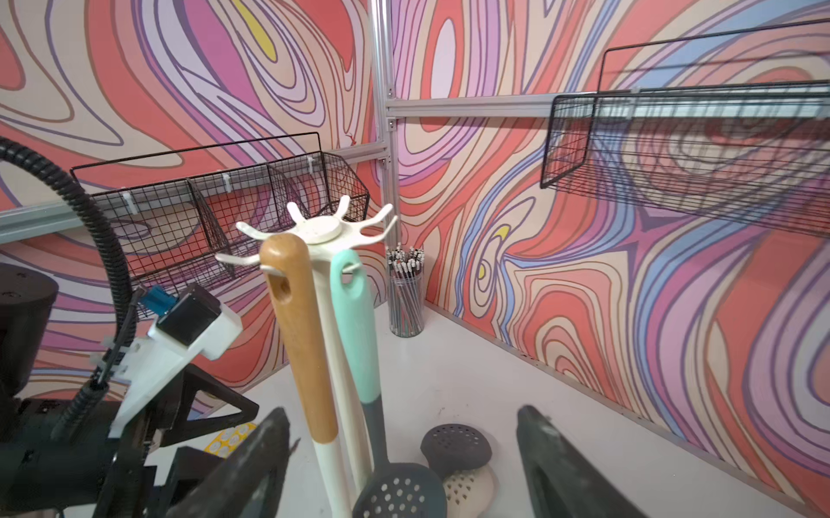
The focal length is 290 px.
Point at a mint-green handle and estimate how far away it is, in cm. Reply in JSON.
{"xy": [350, 295], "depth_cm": 14.2}
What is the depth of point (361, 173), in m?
0.70
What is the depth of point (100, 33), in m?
0.36
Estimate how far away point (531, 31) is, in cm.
45.4
